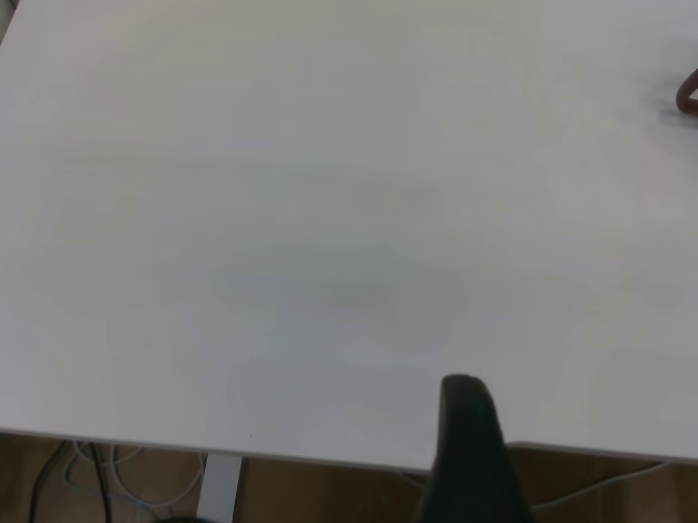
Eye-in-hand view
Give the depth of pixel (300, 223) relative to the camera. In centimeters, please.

Around 52.7 centimeters.

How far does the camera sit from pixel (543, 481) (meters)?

That's 1.421 meters.

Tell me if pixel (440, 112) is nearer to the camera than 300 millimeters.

no

